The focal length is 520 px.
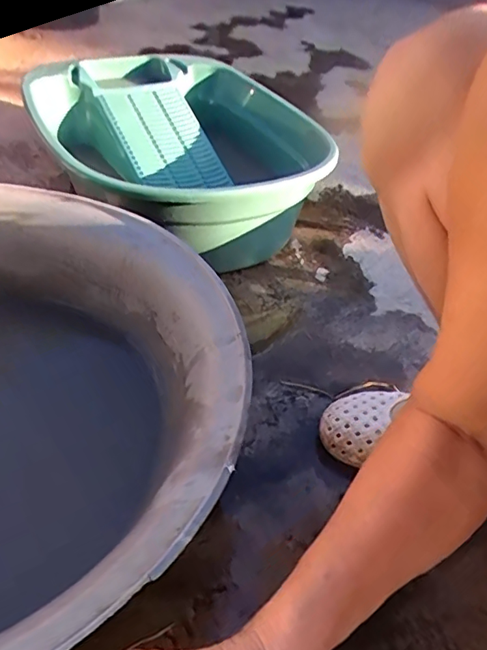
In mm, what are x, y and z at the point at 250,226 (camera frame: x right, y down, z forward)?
(10, -139, 732)

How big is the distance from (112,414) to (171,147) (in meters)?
0.531

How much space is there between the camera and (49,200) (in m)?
0.597

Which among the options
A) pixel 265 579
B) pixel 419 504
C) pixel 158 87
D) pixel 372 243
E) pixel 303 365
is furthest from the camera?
pixel 158 87

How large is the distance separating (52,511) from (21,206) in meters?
0.408

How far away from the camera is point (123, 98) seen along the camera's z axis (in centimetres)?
100.7

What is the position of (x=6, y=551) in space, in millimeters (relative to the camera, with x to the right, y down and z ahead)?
(-319, 305, 696)

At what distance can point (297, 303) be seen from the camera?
775 mm

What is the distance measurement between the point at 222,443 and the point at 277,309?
1.334 ft

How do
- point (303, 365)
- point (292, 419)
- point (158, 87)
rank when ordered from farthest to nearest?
point (158, 87), point (303, 365), point (292, 419)

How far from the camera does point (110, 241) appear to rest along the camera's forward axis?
57.0 cm

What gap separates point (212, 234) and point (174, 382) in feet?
0.932

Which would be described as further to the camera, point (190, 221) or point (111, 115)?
point (111, 115)

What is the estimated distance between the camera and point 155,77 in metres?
1.057

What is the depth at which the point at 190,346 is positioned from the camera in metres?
0.484

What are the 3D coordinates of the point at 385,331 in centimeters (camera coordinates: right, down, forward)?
(20.2, 0.9, 73.6)

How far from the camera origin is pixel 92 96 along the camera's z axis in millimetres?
1022

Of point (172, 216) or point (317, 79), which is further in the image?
point (317, 79)

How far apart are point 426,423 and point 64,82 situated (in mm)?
994

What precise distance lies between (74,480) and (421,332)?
1.733 feet

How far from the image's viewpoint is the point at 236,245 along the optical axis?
775 mm

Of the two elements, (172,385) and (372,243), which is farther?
(372,243)

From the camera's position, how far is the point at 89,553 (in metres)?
0.753
